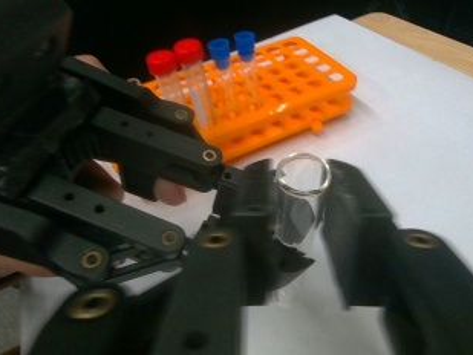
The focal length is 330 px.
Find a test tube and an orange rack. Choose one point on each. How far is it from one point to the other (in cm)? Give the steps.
Test tube: at (189, 48), depth: about 24.5 cm
Orange rack: at (305, 83), depth: about 33.0 cm
Offset in the image plane: about 9.6 cm
Depth offset = 33.0 - 24.5 = 8.5 cm
Total distance = sqrt(offset in the image plane^2 + depth offset^2) = sqrt(9.6^2 + 8.5^2) = 12.8 cm
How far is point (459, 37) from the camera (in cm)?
134.0
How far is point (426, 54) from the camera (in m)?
0.462
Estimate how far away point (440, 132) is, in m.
0.329
